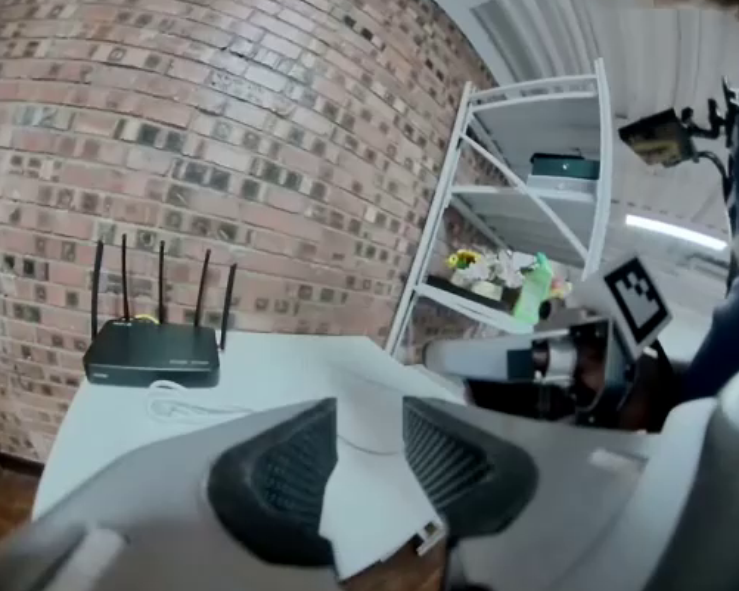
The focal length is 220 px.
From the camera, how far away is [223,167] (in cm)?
42.3

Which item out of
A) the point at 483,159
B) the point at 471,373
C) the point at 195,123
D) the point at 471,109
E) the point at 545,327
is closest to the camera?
the point at 471,373

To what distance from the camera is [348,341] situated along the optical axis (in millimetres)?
779

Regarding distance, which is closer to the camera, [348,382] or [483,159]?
[348,382]

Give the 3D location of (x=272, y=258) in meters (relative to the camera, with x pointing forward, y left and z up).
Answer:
(0.573, 0.268, 0.102)

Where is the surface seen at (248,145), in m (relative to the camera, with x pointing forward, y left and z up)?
(0.437, 0.295, 0.373)

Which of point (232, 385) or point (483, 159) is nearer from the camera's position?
point (232, 385)

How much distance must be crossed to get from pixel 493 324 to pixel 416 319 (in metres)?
0.442

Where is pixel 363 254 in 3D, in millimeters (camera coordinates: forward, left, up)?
(749, 19, 142)

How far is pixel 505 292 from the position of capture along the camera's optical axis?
2.542 ft

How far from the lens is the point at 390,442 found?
36.4cm

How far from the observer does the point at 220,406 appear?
0.928 ft

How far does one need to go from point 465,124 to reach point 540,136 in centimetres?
36.6

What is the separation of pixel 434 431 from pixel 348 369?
541 mm

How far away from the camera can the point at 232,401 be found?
0.331 metres

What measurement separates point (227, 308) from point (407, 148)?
774mm

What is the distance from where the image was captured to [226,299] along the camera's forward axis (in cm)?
42.1

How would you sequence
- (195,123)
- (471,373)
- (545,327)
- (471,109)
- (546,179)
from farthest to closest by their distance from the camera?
(471,109), (546,179), (195,123), (545,327), (471,373)

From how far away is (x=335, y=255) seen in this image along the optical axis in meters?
0.687

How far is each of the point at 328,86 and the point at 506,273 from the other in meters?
0.807

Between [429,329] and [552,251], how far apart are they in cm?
80.7

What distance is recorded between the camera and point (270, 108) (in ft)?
1.409
